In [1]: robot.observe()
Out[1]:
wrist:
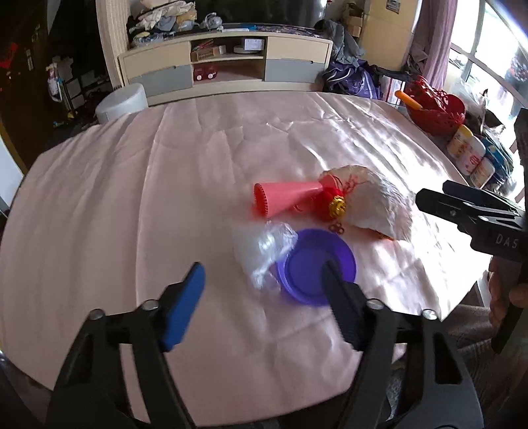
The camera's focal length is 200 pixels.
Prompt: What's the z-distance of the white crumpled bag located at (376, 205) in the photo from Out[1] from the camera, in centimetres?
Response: Approx. 19.2 centimetres.

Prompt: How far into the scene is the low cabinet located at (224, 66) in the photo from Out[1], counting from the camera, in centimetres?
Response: Approx. 125.9 centimetres.

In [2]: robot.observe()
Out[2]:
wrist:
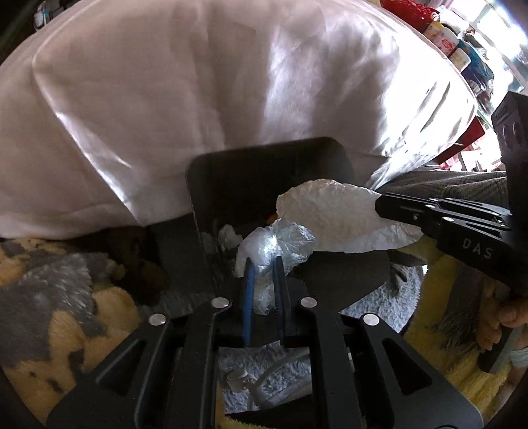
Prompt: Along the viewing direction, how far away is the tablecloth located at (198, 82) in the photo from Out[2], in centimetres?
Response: Approx. 11.5 centimetres.

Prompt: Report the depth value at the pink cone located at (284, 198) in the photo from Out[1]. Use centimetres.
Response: Approx. 19.5 centimetres.

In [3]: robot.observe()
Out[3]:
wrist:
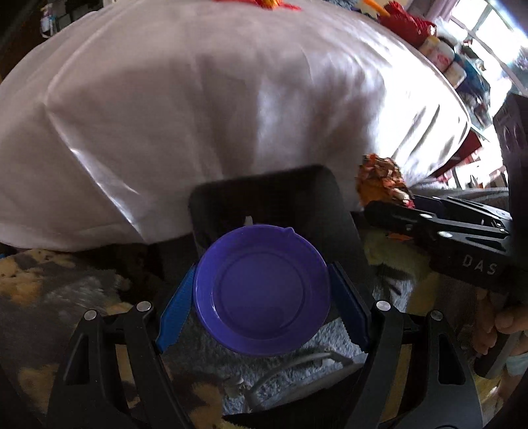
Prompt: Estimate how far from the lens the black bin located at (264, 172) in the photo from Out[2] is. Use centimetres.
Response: Approx. 26.4 centimetres.

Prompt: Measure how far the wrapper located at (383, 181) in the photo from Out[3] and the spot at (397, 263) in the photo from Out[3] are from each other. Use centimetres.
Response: Approx. 27.4 centimetres.

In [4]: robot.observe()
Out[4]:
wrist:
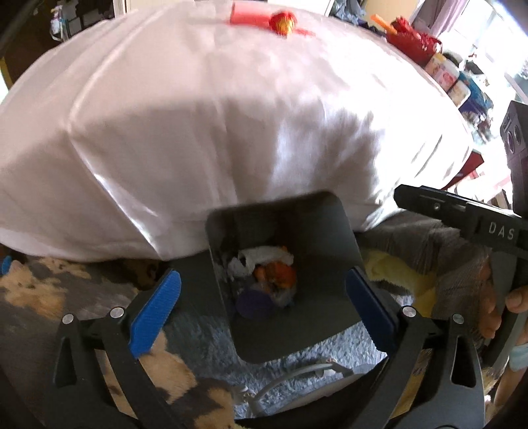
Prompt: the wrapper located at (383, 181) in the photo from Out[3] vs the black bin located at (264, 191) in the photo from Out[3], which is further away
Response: The black bin.

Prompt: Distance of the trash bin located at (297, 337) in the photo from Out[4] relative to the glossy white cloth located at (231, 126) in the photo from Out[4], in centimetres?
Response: Approx. 22.6 centimetres.

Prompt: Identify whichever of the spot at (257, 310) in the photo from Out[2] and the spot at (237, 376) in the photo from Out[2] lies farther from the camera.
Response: The spot at (237, 376) in the photo from Out[2].

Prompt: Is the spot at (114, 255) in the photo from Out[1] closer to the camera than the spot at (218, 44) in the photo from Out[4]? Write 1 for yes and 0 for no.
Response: 0

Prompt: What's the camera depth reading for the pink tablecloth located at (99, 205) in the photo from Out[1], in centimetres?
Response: Approx. 20.4 centimetres.

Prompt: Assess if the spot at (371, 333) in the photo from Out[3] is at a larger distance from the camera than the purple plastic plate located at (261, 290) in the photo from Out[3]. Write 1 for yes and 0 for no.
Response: 0

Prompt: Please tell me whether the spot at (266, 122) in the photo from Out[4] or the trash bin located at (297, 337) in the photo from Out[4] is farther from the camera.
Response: The trash bin located at (297, 337) in the photo from Out[4].

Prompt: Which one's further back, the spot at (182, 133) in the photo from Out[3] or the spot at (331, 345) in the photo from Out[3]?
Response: The spot at (331, 345) in the photo from Out[3].

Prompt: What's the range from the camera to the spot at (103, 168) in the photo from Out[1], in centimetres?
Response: Approx. 24.2 centimetres.

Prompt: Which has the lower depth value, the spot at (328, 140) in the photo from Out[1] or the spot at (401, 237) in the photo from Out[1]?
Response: The spot at (401, 237) in the photo from Out[1].

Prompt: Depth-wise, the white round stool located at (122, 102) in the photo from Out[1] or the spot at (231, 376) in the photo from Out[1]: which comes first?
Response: The spot at (231, 376) in the photo from Out[1].

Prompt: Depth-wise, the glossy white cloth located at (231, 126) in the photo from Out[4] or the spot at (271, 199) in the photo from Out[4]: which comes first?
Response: The glossy white cloth located at (231, 126) in the photo from Out[4].

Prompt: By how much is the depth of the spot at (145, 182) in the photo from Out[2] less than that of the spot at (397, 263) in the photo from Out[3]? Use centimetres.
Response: 12.3 centimetres.

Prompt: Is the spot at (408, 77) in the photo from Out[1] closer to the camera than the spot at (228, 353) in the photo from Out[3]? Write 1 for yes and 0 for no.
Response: 0

